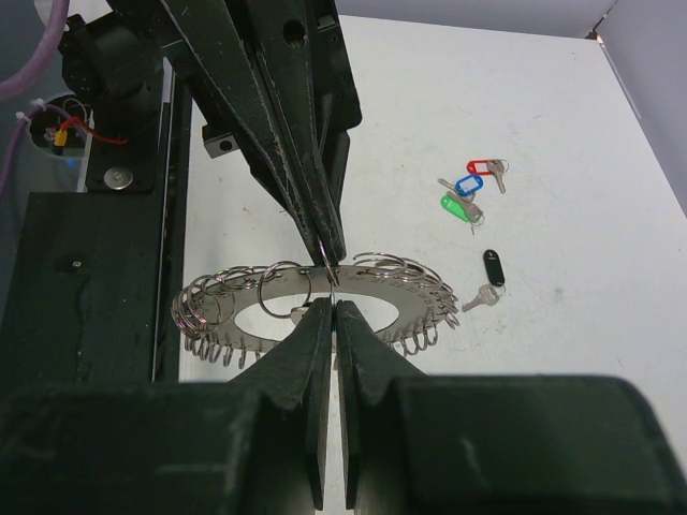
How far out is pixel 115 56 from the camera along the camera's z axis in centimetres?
38.1

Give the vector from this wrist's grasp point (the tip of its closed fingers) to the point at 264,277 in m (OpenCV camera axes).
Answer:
(-0.028, -0.010, 0.024)

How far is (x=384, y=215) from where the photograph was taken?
1.704 feet

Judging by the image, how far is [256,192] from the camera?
49.9cm

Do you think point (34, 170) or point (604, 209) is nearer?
point (34, 170)

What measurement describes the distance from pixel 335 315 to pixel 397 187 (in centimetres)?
42.2

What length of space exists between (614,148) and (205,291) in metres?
0.700

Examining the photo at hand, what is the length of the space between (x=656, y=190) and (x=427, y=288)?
0.635 metres

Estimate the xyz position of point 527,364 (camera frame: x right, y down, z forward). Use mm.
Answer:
(209, 121, 471)

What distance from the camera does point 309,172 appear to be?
15.3 cm

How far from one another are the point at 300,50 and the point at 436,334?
37.2cm

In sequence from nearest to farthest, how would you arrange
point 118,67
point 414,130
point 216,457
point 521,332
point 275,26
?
point 216,457 → point 275,26 → point 118,67 → point 521,332 → point 414,130

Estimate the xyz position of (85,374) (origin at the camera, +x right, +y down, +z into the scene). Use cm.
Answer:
(-23.4, 10.9, 38.2)

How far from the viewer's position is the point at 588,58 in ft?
2.427

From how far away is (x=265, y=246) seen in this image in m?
0.472

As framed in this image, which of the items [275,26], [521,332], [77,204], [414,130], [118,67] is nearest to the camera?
[275,26]

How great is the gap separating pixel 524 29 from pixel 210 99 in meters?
0.791

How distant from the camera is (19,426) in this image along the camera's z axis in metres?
0.031

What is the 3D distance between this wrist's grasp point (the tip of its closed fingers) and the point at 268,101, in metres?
0.078

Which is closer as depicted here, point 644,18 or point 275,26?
point 275,26

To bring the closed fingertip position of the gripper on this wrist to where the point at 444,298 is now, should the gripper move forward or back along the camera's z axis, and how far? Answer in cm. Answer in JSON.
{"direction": "forward", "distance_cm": 4.7}

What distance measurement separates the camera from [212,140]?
0.206m

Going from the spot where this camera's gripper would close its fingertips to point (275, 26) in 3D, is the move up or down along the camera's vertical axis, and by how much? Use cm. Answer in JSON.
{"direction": "up", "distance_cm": 9.8}

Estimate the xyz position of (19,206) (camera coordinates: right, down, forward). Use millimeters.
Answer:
(-337, -52, 438)

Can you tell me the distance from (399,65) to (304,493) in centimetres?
66.6

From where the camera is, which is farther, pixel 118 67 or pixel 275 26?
pixel 118 67

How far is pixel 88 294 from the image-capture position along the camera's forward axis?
411 millimetres
